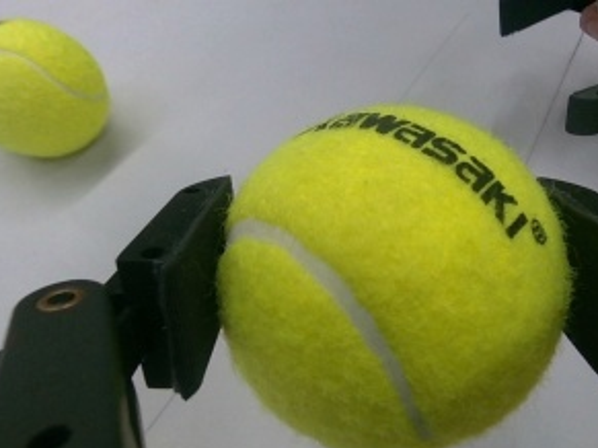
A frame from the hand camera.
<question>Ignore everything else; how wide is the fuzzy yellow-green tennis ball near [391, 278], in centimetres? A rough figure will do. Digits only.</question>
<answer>6</answer>
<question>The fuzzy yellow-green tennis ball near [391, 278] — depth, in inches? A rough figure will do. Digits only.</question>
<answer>2</answer>
